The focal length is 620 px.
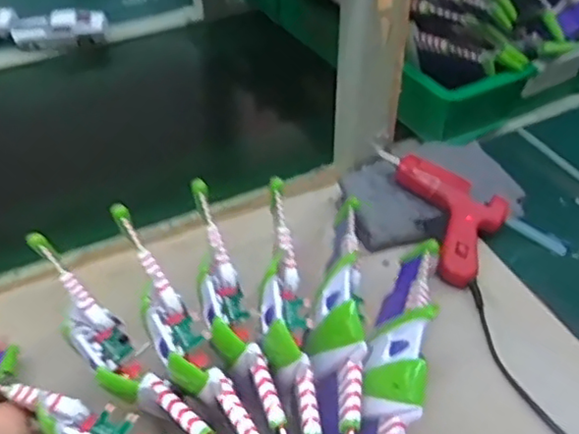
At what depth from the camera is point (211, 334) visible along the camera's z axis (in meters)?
0.426

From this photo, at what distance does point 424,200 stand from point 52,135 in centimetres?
62.1

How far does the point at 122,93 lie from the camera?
99.5cm

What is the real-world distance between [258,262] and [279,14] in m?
0.467

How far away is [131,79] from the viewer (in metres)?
0.994

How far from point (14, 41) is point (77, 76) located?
0.353 feet

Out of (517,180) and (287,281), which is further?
(517,180)

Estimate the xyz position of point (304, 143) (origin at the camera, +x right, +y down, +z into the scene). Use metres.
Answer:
(0.024, -0.117, 0.986)

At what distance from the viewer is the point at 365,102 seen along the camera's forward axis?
0.627m

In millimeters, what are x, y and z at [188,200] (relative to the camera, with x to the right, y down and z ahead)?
(-166, -27, 1013)

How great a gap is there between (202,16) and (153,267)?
1.968 feet

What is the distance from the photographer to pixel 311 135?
0.983 metres

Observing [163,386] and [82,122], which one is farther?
[82,122]

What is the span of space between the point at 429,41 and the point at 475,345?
366 mm

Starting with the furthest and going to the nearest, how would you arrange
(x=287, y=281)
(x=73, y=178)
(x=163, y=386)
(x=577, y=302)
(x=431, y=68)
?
(x=73, y=178)
(x=431, y=68)
(x=577, y=302)
(x=287, y=281)
(x=163, y=386)

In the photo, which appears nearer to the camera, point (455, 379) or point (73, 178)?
point (455, 379)

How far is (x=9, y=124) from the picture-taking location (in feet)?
3.086

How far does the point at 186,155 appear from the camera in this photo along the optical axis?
3.320ft

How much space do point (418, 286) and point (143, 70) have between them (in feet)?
2.162

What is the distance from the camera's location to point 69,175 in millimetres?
983

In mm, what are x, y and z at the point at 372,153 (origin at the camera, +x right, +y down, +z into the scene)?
(88, -67, 657)

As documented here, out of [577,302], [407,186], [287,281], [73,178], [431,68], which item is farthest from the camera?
[73,178]

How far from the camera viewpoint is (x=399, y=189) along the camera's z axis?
643mm
